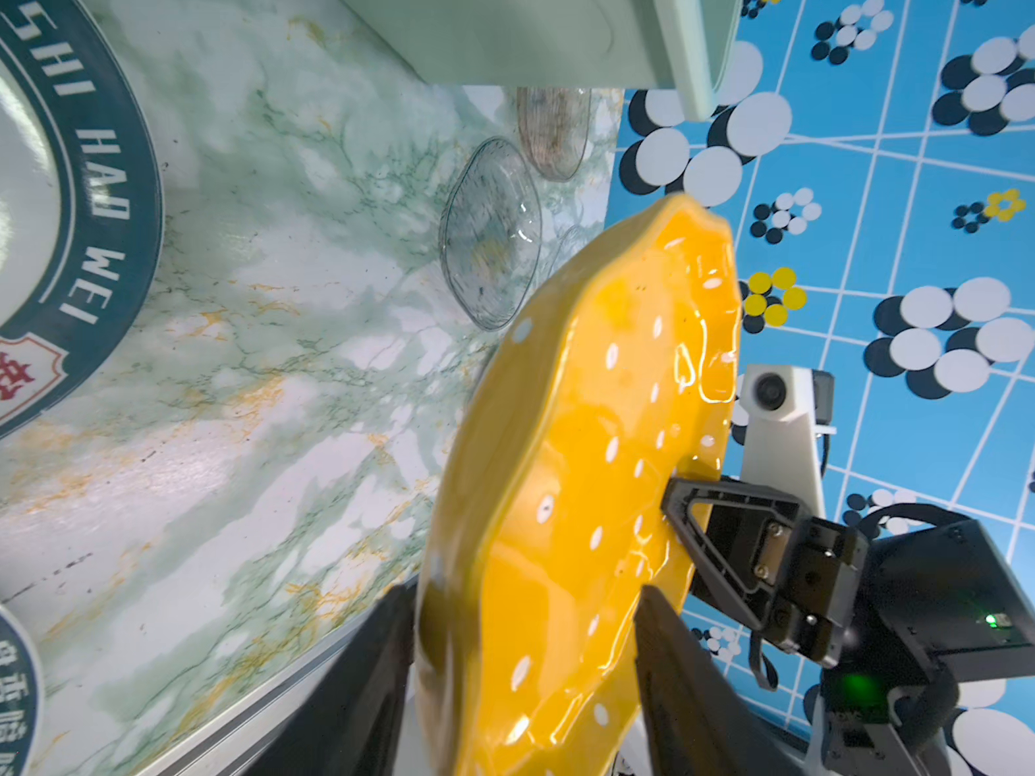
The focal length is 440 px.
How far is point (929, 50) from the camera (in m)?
0.526
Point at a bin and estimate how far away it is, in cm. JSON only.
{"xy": [545, 36], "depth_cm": 22.5}
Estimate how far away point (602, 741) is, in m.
0.184
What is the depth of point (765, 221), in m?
0.613
